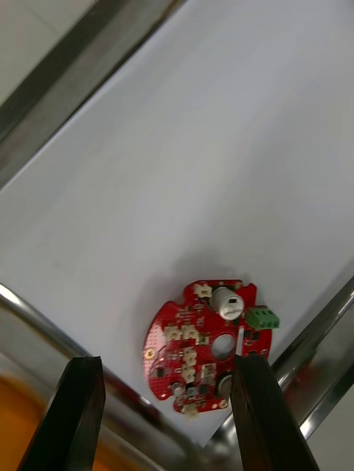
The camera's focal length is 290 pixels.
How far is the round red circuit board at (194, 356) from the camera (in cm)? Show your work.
Actual size: about 9.6 cm
Opposite edges: (158, 400), (255, 286)
Size in pixels = sqrt((255 - 158)^2 + (400 - 286)^2) = 150 px
Depth = focal length * actual size / size in pixels = 290 * 9.6 / 150 = 18.6 cm
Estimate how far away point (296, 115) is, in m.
0.20
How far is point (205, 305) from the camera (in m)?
0.18
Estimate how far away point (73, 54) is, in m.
0.15
